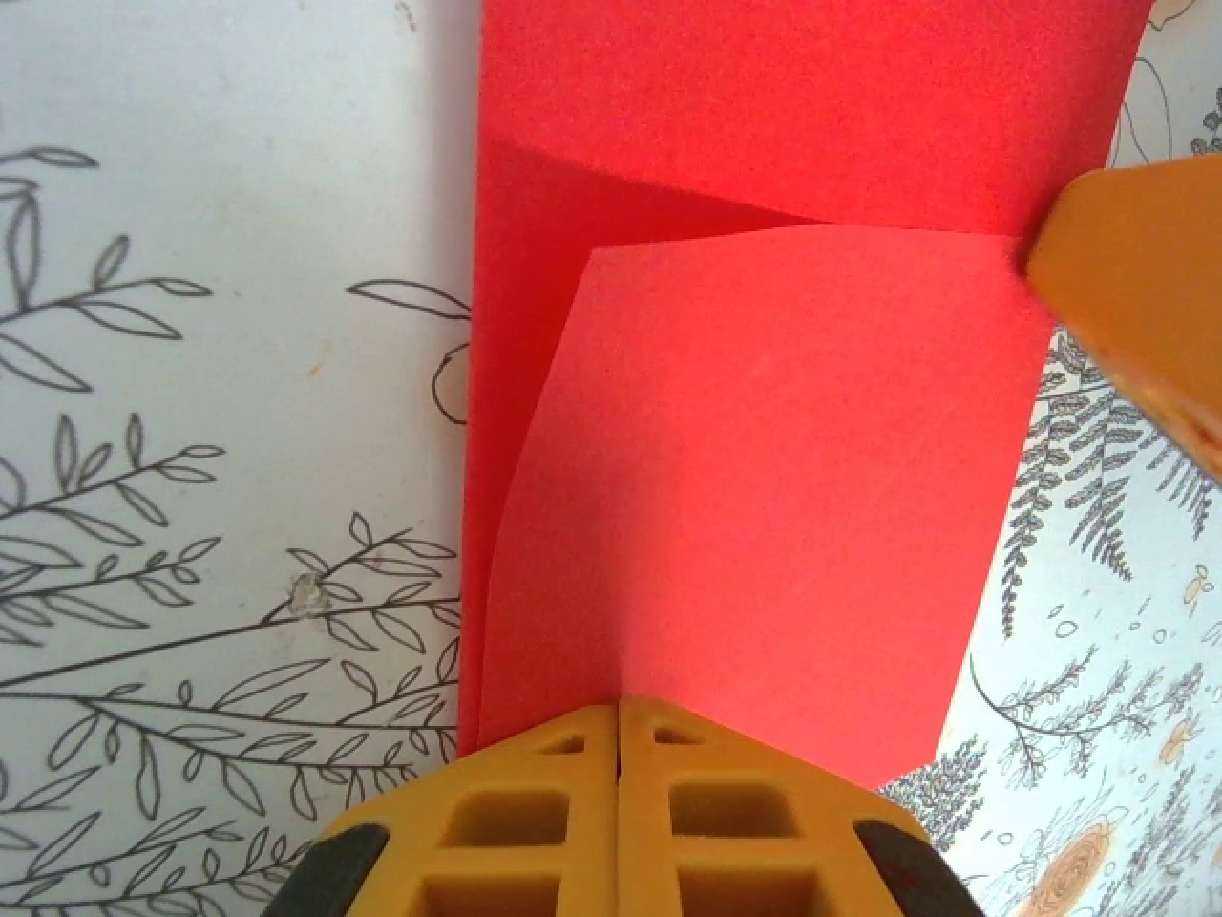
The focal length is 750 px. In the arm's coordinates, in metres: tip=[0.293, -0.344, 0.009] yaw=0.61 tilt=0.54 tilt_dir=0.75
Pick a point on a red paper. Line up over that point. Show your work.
Red paper: at (757, 505)
Where the gripper would land: (612, 732)
Offset right in the picture: about 0.020 m
Offset up in the picture: about 0.027 m
Picture right, in the arm's axes = (cos(yaw), sin(yaw)) = (cos(0.61), sin(0.61)) = (0.820, 0.573)
Picture up, in the arm's axes = (-sin(yaw), cos(yaw)) = (-0.573, 0.820)
Move = offset right * picture right + offset up * picture up = 0.020 * (0.820, 0.573) + 0.027 * (-0.573, 0.820) = (0.001, 0.034) m
Goal = tip + move = (0.293, -0.344) + (0.001, 0.034) = (0.294, -0.310) m
Length of the move = sqrt(0.001^2 + 0.034^2) = 0.034 m
Lined up already (within 0.02 m)? 0.034 >= 0.02, so no
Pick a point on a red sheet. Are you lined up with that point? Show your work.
Red sheet: at (663, 119)
Where the gripper would land: (612, 732)
Offset right in the picture: about 0.005 m
Offset up in the picture: about 0.071 m
Picture right, in the arm's axes = (cos(yaw), sin(yaw)) = (cos(0.61), sin(0.61)) = (0.820, 0.573)
Picture up, in the arm's axes = (-sin(yaw), cos(yaw)) = (-0.573, 0.820)
Move = offset right * picture right + offset up * picture up = 0.005 * (0.820, 0.573) + 0.071 * (-0.573, 0.820) = (-0.037, 0.061) m
Goal = tip + move = (0.293, -0.344) + (-0.037, 0.061) = (0.256, -0.283) m
Length of the move = sqrt((-0.037)^2 + 0.061^2) = 0.071 m
Lined up (within 0.02 m)? 0.071 >= 0.02, so no
